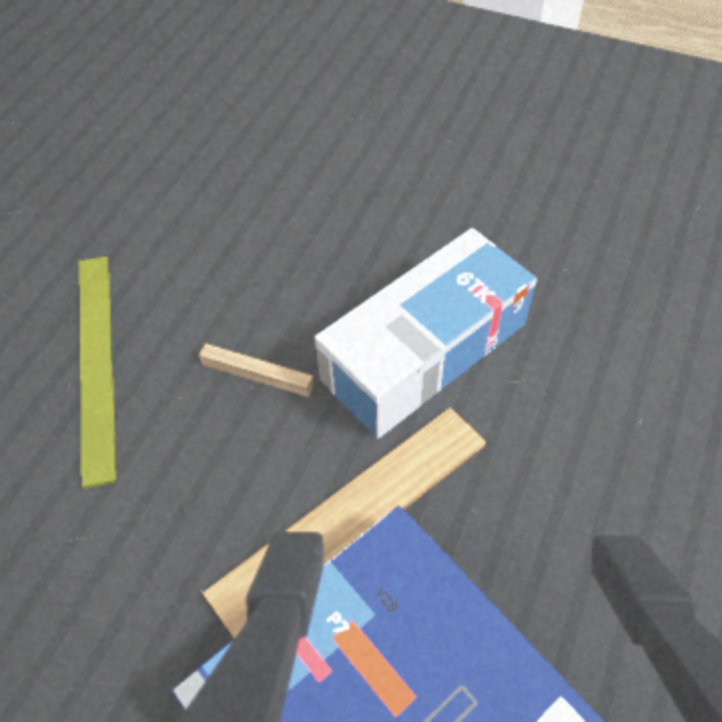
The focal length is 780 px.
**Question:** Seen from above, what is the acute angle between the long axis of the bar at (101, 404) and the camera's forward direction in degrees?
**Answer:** approximately 10 deg

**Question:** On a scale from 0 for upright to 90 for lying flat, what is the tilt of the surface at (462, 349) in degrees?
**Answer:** approximately 0 deg

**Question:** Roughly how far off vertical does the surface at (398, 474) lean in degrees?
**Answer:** approximately 90 deg

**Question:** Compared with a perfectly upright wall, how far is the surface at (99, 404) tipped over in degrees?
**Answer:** approximately 90 deg

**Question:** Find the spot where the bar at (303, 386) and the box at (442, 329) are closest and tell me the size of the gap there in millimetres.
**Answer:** approximately 5 mm

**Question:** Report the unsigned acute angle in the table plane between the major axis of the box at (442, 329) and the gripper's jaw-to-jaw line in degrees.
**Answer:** approximately 42 deg

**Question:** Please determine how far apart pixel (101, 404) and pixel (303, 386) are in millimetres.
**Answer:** approximately 120 mm

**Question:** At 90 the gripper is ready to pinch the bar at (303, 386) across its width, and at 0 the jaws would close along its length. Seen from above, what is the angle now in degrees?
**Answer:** approximately 18 deg

